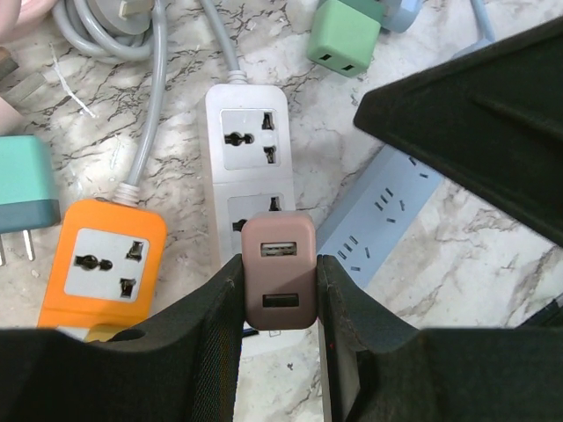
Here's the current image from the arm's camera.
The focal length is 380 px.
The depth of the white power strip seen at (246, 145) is 8.7 inches.
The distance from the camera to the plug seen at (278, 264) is 5.2 inches.
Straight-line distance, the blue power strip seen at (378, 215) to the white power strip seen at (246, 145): 4.0 inches.
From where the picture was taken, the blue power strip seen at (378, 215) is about 10.1 inches away.
